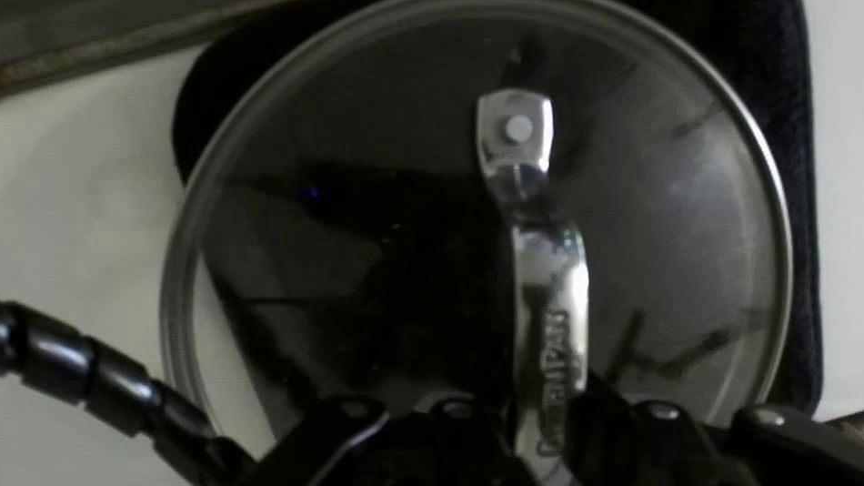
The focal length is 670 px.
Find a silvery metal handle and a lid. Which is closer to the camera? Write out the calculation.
Silvery metal handle: at (515, 112), depth ≈ 15.6 cm
Lid: at (341, 232), depth ≈ 17.8 cm
Compare the depths: 15.6 < 17.8
Answer: silvery metal handle
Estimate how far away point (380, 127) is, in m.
0.169
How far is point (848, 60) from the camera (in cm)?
19.8
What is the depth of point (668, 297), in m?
0.190
